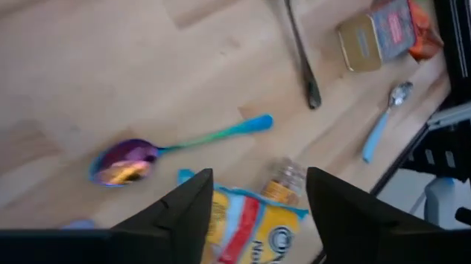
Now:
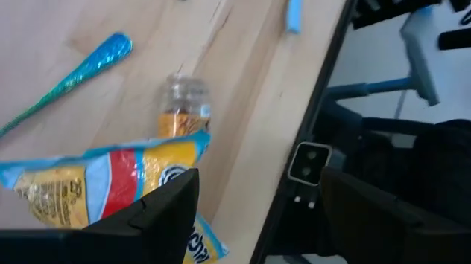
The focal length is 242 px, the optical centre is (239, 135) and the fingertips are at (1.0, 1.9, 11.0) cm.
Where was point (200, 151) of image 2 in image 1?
[299, 223]
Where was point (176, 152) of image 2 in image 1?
[286, 216]
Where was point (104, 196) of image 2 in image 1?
[236, 225]
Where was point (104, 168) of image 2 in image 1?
[239, 205]
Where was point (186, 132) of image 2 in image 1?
[286, 202]
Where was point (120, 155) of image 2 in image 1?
[250, 201]
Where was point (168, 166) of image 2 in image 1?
[279, 225]
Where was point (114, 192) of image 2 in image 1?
[242, 226]
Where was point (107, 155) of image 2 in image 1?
[243, 196]
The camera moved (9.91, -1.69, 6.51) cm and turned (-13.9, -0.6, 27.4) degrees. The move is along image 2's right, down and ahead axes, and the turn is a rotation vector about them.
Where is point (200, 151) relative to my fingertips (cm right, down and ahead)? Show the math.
In image 1: (299, 223)
Lens distortion: small
Corrected for the turn = (299, 223) rotated by (13.9, 0.6, -27.4) degrees = (318, 127)
Disparity in x = 318 - 200 = 118 px
Pixels from centre = 318 - 239 = 79 px
Depth = (focal length × move right - pixels from centre × move ahead) / disparity = (242 × 9.91 - 79 × 6.51) / 118 = (2398.22 - 514.29) / 118 = 1883.93 / 118 = 16.0 cm
Right of the camera = (x - centre x) × depth / focal length = (200 - 239) × 16.0 / 242 = -2.6 cm
Down from the camera = (y - centre y) × depth / focal length = (151 - 135) × 16.0 / 242 = 1.1 cm
Offset = (right, down, depth) - fingertips = (-2.6, 1.1, 16.0) - (1.0, 1.9, 11.0) = (-3.6, -0.8, 5.0) cm
Between the fingers? no
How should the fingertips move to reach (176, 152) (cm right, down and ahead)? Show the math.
In image 1: (286, 216)
Lens distortion: small
Corrected for the turn = (286, 216) rotated by (13.9, 0.6, -27.4) degrees = (304, 127)
Disparity in x = 304 - 176 = 128 px
Pixels from centre = 304 - 239 = 65 px
Depth = (focal length × move right - pixels from centre × move ahead) / disparity = (242 × 9.91 - 65 × 6.51) / 128 = (2398.22 - 423.15) / 128 = 1975.07 / 128 = 15.4 cm
Right of the camera = (x - centre x) × depth / focal length = (176 - 239) × 15.4 / 242 = -4.0 cm
Down from the camera = (y - centre y) × depth / focal length = (152 - 135) × 15.4 / 242 = 1.1 cm
Offset = (right, down, depth) - fingertips = (-4.0, 1.1, 15.4) - (1.0, 1.9, 11.0) = (-5.0, -0.8, 4.4) cm
Between the fingers? no
